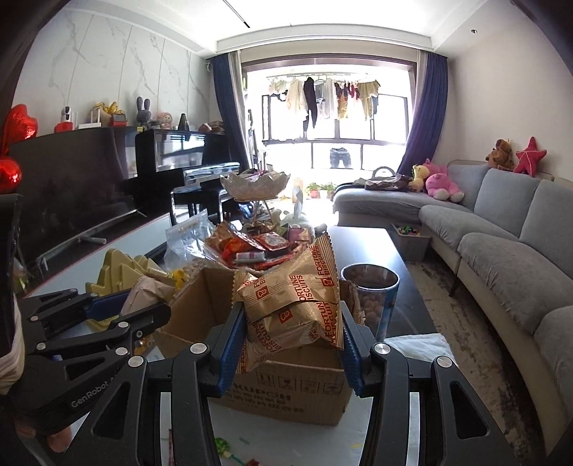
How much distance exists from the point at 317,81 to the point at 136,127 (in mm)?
2541

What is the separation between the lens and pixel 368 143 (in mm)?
3454

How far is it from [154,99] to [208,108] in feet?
3.54

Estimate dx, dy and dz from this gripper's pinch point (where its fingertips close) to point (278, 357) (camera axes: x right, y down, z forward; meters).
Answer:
(-0.019, 0.147, 0.205)

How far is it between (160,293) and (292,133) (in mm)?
4195

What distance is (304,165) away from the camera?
3.96m

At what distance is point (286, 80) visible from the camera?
2.68 metres

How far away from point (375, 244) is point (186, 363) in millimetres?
837

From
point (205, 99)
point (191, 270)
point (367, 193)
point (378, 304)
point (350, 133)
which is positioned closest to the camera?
point (378, 304)

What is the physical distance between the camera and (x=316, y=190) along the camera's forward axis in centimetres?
375.6

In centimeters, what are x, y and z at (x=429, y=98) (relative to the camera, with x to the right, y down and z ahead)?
(166.3, -176.5, 178.0)

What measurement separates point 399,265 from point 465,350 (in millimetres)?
585

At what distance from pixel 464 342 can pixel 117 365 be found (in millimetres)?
1162

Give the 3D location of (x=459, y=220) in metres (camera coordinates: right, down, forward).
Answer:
(1.040, -0.160, 1.055)

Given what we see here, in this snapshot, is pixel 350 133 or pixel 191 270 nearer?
pixel 191 270

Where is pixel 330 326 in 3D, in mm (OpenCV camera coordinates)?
(19, 36, 94)

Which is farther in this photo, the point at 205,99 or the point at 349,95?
the point at 349,95

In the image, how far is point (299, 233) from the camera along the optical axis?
22.81 inches

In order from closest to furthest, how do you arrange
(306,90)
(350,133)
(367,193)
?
(367,193), (306,90), (350,133)

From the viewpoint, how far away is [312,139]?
3.72 meters

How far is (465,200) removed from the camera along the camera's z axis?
155.1cm

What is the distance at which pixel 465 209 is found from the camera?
1463 millimetres

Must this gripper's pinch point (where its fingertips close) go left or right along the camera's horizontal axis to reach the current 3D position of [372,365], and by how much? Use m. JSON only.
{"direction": "right", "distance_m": 0.029}

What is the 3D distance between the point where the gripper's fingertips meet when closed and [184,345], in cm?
14.0

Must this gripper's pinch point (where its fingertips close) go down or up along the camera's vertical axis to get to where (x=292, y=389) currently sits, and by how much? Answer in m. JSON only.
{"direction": "down", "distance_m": 0.100}

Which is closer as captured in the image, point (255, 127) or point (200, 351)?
point (200, 351)

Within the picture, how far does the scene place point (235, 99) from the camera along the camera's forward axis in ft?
7.28
